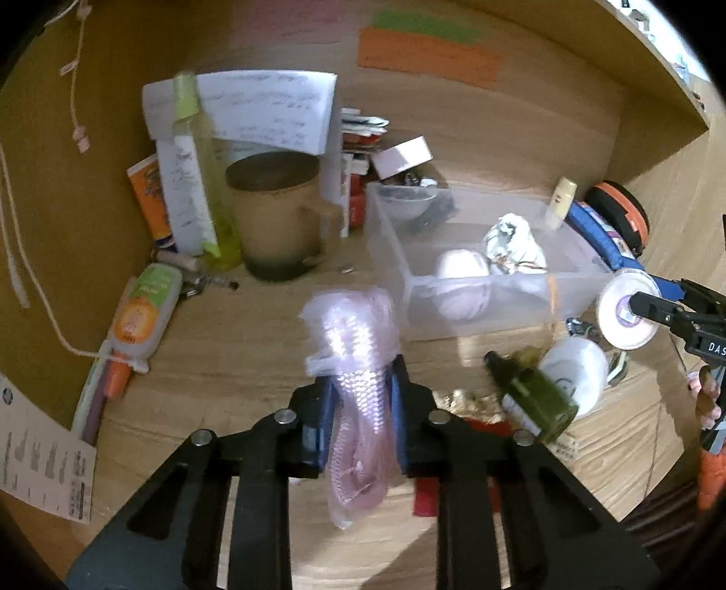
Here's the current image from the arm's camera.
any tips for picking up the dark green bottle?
grip gently around the body, may be glass
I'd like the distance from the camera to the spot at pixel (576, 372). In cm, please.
15.5
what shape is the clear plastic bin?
rectangular, open-topped box
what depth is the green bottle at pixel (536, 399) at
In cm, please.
15.2
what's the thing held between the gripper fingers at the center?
It's a bundle of pinkish, translucent netting or wrap.
